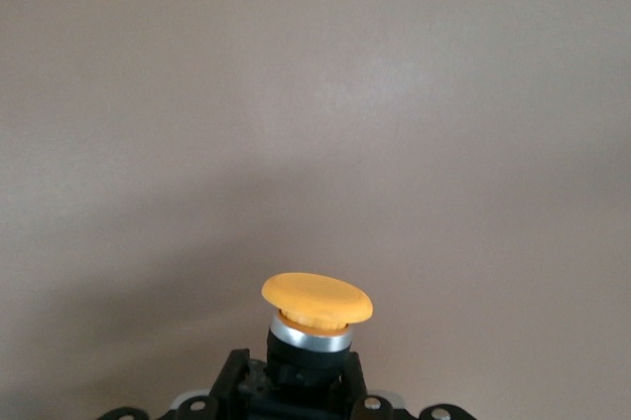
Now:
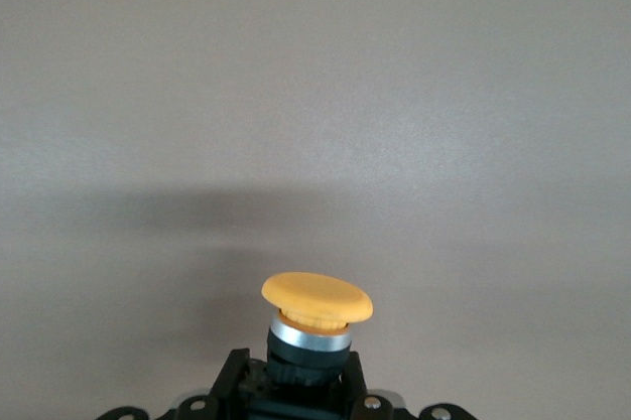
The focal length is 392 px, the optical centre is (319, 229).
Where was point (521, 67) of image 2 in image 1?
[442, 5]
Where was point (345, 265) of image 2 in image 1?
[358, 163]
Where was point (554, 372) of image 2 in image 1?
[508, 201]
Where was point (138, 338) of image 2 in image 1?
[240, 241]
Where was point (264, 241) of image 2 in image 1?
[304, 159]
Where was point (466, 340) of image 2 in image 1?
[446, 194]
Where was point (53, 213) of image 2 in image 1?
[169, 174]
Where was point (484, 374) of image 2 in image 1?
[462, 213]
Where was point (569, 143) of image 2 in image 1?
[484, 48]
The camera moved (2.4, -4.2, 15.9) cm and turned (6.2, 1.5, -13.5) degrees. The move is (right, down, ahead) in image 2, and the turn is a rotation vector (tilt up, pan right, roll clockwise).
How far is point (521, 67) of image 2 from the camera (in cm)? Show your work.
Match in image 1: (442, 5)
Lens distortion: small
With the camera's turn undone = (442, 5) rotated by (-6.2, -1.5, 13.5) degrees = (466, 90)
Shift in x = 466 − 521 = -55 px
Pixels from centre = 466 − 319 = 147 px
Depth = (focal length × move right − pixels from centre × move ahead) ÷ shift = (392 × 2.4 − 147 × 15.9) ÷ (-55) = (940.8 − 2337.3) ÷ (-55) = -1396.5 ÷ (-55) = 25.4 cm
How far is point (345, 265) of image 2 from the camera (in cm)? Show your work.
Match in image 1: (358, 163)
Lens distortion: small
With the camera's turn undone = (358, 163) rotated by (-6.2, -1.5, 13.5) degrees = (357, 215)
Shift in y = 215 − 265 = -50 px
Pixels from centre = 215 − 229 = -14 px
Depth = (focal length × move down − pixels from centre × move ahead) ÷ shift = (392 × (-4.2) − (-14) × 15.9) ÷ (-50) = (-1646.4 − (-222.6)) ÷ (-50) = -1423.8 ÷ (-50) = 28.5 cm
